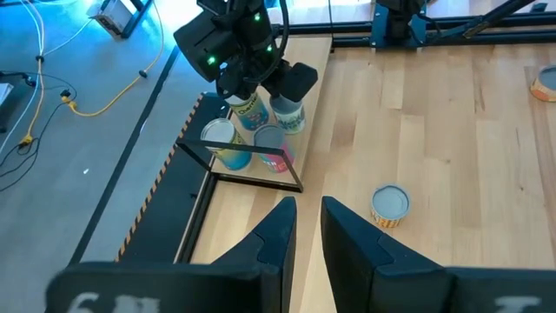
In this image, is the smaller can at <391, 198> less than 40 inches from the tips of the fingers?
Options: Yes | No
Answer: Yes
